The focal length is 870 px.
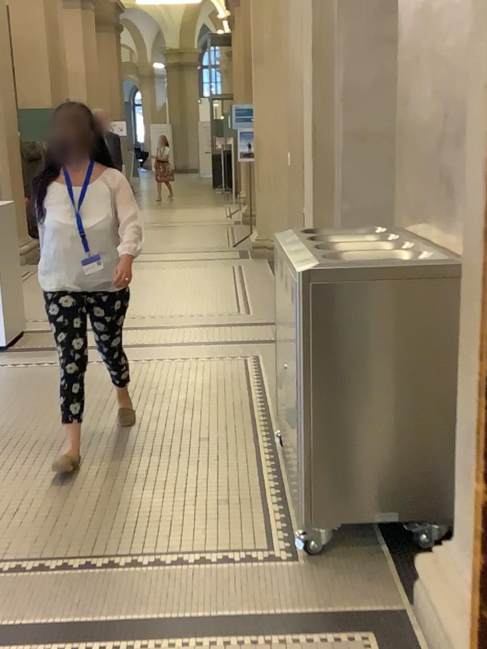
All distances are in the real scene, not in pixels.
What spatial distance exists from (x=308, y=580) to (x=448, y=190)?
1.39m

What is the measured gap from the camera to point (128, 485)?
12.1ft

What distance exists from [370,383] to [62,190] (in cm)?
179

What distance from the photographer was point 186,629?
2.60 metres

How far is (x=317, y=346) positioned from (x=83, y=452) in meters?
1.69

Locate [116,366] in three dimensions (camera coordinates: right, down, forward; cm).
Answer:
(-58, 19, 396)

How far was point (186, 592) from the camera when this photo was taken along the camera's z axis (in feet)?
9.19

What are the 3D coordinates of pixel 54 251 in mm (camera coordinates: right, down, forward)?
(-849, -325, 3940)

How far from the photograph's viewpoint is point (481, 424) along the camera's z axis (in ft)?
3.68

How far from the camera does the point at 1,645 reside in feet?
8.29

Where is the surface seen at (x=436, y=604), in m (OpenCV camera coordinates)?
(0.54, 0.79, 2.44)

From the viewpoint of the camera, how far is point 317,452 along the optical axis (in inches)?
112

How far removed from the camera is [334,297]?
280 centimetres

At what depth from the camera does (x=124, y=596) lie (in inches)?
110

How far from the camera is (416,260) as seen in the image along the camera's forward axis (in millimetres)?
2829
